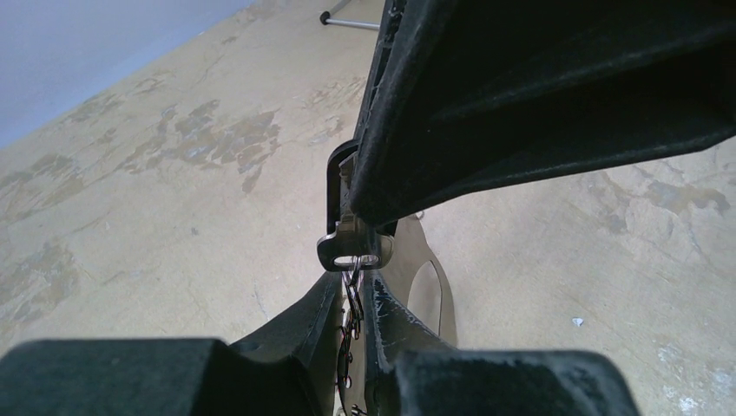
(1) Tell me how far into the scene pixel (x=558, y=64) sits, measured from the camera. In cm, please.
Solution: 6.3 cm
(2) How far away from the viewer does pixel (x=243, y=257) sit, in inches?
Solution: 11.2 in
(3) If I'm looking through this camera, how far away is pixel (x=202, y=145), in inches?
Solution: 15.1 in
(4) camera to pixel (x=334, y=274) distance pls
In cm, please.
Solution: 13.4 cm
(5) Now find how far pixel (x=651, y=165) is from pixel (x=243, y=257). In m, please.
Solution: 0.317 m
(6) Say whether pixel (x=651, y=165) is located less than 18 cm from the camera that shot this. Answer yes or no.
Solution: no
